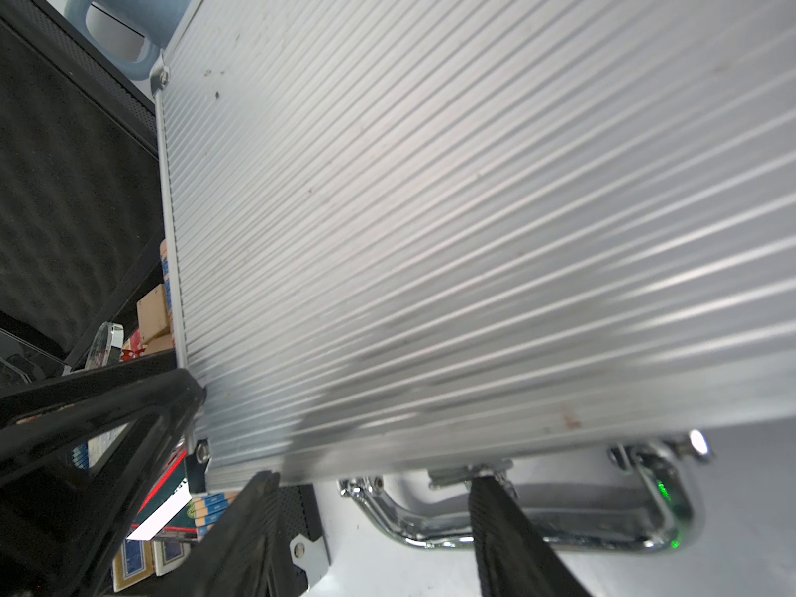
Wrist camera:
How big a vertical shift, in the end effector's frame, aims the gripper at the handle at (596, 530), in cm? Format: JSON Count up as positive.
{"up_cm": -1.6}
how far left-right is the handle at (596, 530) relative to the hand
(Unit: cm) Format: JSON Positive means right.
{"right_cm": 6.7}
